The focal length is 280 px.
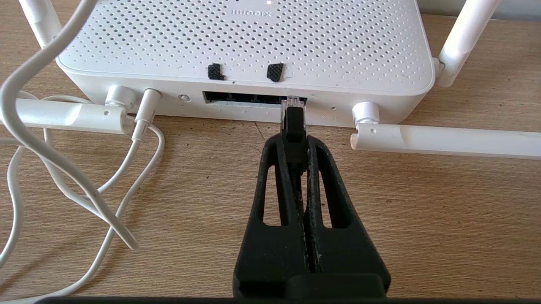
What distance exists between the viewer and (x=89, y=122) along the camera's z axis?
0.133 m

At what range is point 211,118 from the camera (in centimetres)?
16.1

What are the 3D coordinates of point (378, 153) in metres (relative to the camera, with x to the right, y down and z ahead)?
(0.063, -0.001, 0.158)

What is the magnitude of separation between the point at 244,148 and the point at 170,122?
4.8 cm

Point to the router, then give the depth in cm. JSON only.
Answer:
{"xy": [253, 42], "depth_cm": 14.1}

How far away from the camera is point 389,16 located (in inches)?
5.91

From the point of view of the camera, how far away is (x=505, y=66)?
189 mm

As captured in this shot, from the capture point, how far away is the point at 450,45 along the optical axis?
0.143 metres

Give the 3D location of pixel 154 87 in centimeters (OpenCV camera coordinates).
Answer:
(-5.9, -3.5, 13.9)

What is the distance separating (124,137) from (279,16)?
4.33 inches

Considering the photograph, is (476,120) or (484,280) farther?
(476,120)

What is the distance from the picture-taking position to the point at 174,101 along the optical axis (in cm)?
14.9

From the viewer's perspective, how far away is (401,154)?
0.518 feet

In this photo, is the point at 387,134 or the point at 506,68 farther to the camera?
the point at 506,68

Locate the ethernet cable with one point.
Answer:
[293,125]

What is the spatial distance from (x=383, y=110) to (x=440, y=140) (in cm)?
3.1

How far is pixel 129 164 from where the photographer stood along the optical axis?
0.136 m

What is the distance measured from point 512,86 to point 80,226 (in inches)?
10.73
